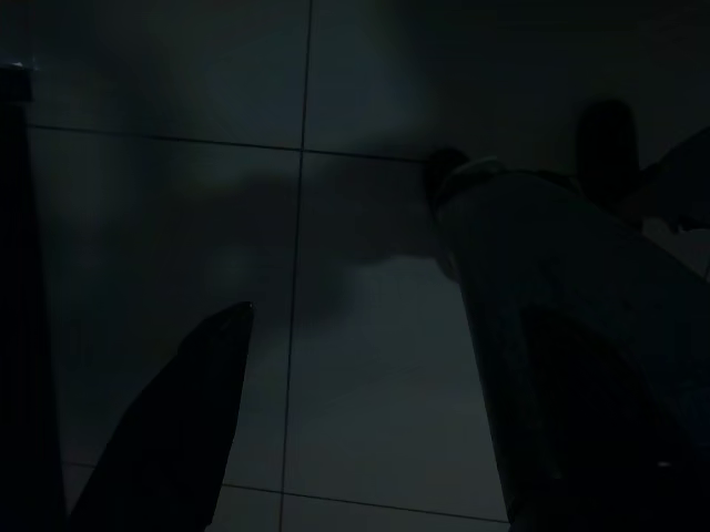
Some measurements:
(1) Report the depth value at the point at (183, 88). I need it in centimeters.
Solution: 51.4 centimeters
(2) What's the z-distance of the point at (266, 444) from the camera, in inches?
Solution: 25.8 inches
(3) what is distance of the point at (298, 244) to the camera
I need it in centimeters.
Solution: 56.5 centimeters
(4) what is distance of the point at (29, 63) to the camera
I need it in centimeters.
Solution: 50.5 centimeters
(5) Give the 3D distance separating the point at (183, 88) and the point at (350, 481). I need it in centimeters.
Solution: 58.8 centimeters
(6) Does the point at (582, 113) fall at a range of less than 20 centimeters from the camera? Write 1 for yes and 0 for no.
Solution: 0
